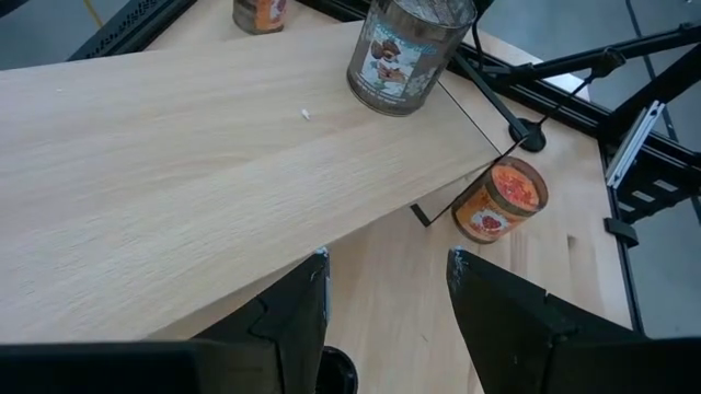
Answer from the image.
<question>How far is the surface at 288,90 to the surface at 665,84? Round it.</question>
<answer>63cm.</answer>
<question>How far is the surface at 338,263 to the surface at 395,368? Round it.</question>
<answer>12cm.</answer>
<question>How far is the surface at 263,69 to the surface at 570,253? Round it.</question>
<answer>47cm.</answer>
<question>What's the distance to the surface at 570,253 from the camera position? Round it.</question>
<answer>50cm.</answer>
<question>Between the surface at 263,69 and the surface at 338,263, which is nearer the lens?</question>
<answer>The surface at 263,69.</answer>
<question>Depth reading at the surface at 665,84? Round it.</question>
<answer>56cm.</answer>
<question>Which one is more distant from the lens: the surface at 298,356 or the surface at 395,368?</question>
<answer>The surface at 395,368.</answer>
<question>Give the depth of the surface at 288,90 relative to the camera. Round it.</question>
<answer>29cm.</answer>
